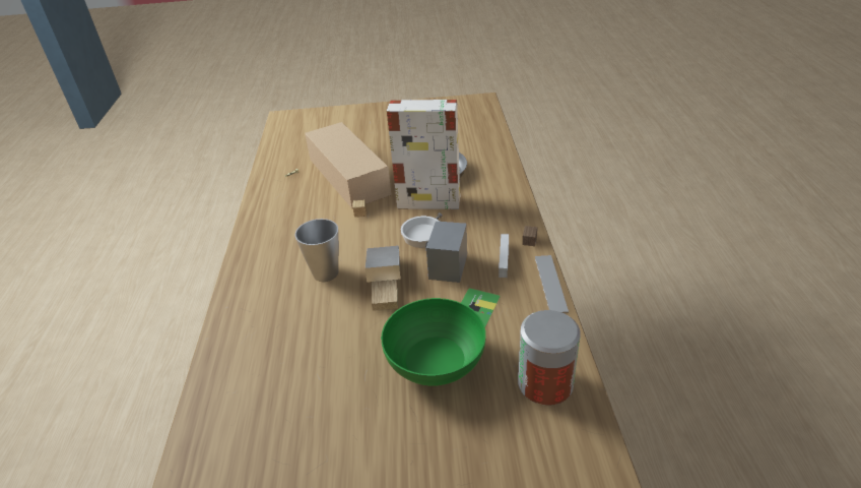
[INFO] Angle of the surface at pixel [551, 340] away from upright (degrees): 90
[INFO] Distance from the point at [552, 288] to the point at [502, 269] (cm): 8.7
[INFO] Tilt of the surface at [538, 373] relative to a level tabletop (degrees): 90
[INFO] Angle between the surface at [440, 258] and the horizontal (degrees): 90
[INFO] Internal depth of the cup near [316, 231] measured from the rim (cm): 8.3
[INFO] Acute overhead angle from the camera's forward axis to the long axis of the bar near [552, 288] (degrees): 0
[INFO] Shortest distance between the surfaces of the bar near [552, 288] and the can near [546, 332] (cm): 10.0
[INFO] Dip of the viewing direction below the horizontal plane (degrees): 38
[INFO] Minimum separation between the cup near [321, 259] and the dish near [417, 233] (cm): 12.4
